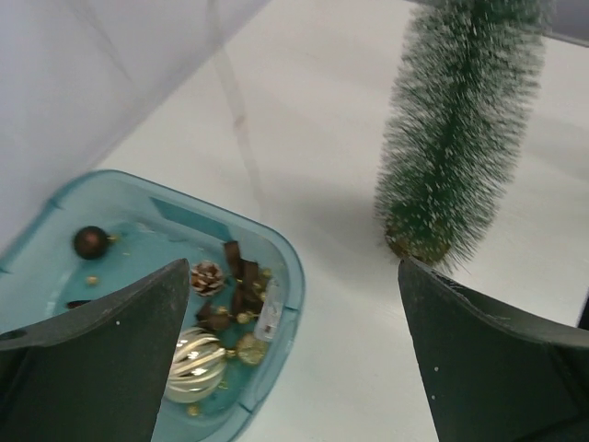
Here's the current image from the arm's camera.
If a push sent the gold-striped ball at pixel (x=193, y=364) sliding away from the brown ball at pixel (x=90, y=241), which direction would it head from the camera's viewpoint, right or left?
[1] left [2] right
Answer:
[2] right
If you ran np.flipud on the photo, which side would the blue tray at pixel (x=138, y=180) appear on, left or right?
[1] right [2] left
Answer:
[2] left
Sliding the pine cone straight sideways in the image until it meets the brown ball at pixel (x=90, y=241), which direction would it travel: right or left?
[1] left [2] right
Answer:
[1] left
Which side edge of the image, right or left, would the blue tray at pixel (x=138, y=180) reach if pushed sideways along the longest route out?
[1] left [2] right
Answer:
[2] right
